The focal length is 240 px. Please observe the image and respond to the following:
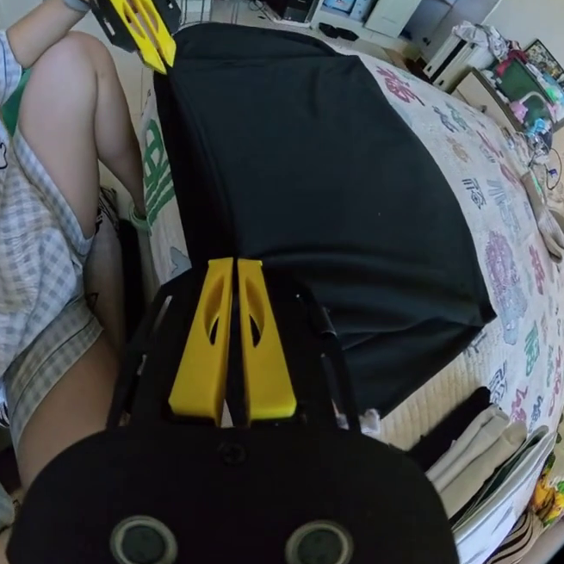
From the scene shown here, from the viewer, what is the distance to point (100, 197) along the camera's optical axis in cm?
46.6

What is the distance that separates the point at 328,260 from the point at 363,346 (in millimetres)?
84

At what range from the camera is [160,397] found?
0.057m

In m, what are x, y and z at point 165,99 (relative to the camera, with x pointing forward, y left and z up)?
(0.208, 0.125, 0.212)

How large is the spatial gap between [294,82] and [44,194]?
1.357 ft

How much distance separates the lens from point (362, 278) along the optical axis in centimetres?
22.2

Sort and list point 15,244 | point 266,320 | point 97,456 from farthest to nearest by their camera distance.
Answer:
point 15,244, point 266,320, point 97,456

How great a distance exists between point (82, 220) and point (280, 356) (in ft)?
1.536

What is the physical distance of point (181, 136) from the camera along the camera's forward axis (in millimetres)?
204

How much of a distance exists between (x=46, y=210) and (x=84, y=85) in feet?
0.664

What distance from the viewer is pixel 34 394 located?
188mm

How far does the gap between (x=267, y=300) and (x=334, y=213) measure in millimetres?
163

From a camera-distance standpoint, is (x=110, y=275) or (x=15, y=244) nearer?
(x=15, y=244)

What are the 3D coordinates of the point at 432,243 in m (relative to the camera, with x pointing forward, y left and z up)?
(0.272, -0.188, 0.044)

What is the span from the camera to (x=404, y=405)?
223 millimetres

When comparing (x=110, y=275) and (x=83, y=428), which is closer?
(x=83, y=428)

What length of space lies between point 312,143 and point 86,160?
37.9 cm

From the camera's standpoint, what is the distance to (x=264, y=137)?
220 mm

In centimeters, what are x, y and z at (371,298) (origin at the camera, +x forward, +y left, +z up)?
(21.9, -8.3, -1.5)

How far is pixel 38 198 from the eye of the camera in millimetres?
219

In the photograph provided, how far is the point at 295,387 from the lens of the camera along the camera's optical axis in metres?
0.067

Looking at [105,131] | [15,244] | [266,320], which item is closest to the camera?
[266,320]
